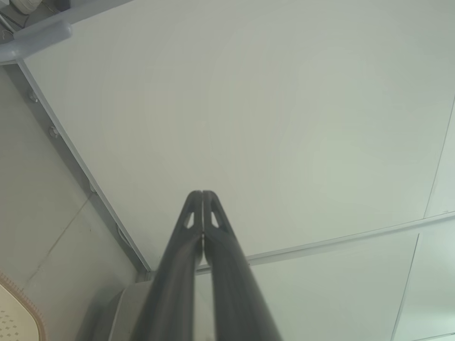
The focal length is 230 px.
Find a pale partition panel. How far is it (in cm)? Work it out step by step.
Pixel: (258, 118)
Opposite edges: (67, 134), (445, 134)
Apparent size = 445 − 67 = 378 px
Actual size ≈ 109.0 cm
Depth = focal length × actual size / apparent size = 230 × 109.0 / 378 = 66.3 cm
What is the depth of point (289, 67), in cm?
56.2
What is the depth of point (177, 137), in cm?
68.5
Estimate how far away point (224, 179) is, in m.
0.758
